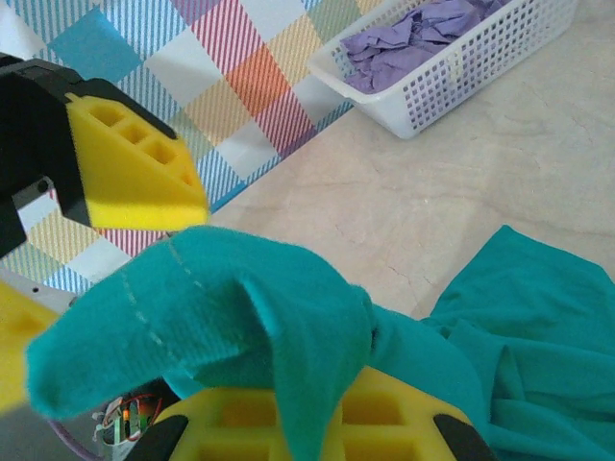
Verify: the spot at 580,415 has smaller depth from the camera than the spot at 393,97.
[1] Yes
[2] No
1
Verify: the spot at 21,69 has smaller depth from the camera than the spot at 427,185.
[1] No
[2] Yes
2
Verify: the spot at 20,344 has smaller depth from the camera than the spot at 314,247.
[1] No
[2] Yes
2
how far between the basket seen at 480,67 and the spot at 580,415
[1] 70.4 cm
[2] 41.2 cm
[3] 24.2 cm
2
